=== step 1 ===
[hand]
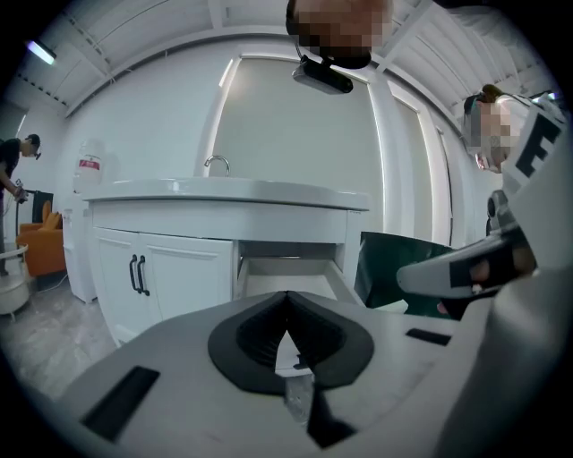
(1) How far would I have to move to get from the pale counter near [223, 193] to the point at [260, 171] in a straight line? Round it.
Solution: 71 centimeters
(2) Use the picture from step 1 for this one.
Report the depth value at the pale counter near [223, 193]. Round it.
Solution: 28 centimeters
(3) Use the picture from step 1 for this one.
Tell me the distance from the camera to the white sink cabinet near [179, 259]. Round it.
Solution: 29 centimeters
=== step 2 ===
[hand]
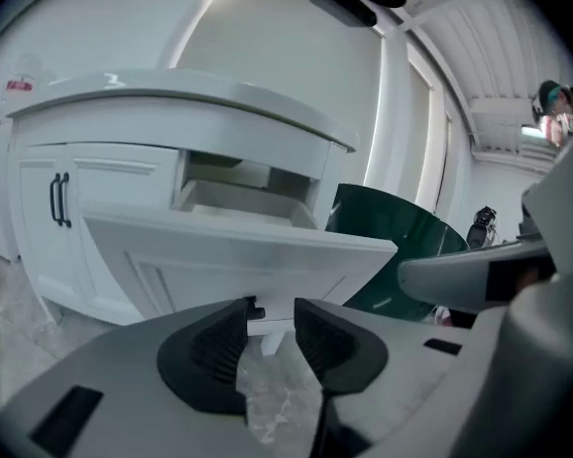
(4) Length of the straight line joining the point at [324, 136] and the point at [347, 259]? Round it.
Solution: 28 centimeters
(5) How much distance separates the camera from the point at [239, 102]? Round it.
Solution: 21 centimeters
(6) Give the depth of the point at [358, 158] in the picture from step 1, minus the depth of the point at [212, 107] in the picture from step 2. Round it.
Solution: 81 centimeters
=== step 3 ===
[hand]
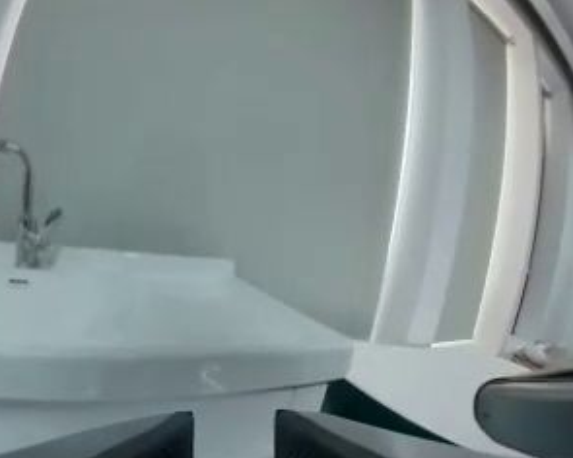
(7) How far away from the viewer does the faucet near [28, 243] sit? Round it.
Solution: 48 centimeters
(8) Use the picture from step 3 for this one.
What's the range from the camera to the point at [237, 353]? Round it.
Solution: 28 centimeters
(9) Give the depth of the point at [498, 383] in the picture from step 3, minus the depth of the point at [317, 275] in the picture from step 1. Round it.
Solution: -29 centimeters
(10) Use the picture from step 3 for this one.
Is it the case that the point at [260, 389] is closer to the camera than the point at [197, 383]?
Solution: no
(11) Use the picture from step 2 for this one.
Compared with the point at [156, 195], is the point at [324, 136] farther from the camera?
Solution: yes
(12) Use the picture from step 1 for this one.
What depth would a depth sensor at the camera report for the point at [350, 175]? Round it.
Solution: 101 centimeters
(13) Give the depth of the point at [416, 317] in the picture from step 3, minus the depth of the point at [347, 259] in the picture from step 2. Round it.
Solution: 101 centimeters
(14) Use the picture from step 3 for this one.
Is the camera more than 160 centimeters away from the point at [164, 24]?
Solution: no
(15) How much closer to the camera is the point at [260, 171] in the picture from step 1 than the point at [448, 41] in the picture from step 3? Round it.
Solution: 27 centimeters
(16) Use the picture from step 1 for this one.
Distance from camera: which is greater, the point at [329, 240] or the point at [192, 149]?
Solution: the point at [192, 149]
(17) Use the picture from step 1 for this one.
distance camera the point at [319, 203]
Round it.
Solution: 32 centimeters
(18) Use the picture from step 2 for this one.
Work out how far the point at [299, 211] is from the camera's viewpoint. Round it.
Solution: 35 centimeters
